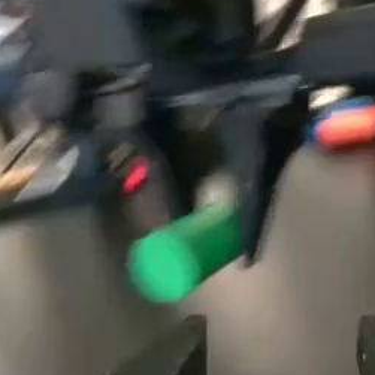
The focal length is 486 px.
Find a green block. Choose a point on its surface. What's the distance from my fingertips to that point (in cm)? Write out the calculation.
Where the fingertips would meet: pixel (285, 335), depth ≈ 11.0 cm
Green block: pixel (188, 256), depth ≈ 18.4 cm
Ahead = object depth - fingertip depth = 18.4 - 11.0 = 7.4 cm
Right of the fingertips ≈ -3.0 cm
Down from the fingertips ≈ -1.7 cm
Distance = √(ahead² + right² + down²) = √(7.4² + (-3.0)² + (-1.7)²) = 8.2 cm
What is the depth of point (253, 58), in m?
0.189
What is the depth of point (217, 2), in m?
0.181
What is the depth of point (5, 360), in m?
0.308
